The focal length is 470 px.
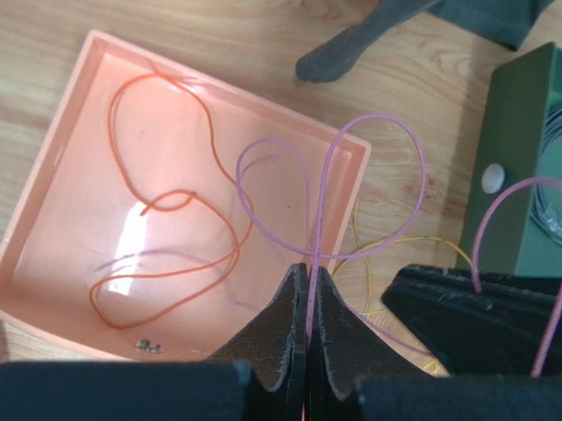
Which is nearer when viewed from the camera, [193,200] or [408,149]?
[193,200]

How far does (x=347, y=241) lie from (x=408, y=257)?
4.9 centimetres

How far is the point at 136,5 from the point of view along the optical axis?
1.028ft

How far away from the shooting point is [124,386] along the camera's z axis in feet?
0.107

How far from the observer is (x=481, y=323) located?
0.413 feet

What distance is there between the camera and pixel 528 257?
0.366 m

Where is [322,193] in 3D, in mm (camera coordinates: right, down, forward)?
(29, -11, 328)

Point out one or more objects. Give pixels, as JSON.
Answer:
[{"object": "orange cable", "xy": [167, 198]}]

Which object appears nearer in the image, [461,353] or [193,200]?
[461,353]

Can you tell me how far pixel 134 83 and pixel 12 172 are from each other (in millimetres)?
92

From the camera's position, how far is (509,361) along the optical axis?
122 mm

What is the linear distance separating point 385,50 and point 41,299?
0.287 m

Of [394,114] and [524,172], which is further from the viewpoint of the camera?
[394,114]

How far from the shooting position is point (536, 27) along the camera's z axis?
368mm

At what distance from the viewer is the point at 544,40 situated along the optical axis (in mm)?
369

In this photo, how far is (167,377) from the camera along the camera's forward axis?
1.30 inches

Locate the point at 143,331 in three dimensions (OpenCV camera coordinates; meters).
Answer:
(-0.089, 0.079, 0.312)

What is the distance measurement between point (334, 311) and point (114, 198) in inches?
9.43
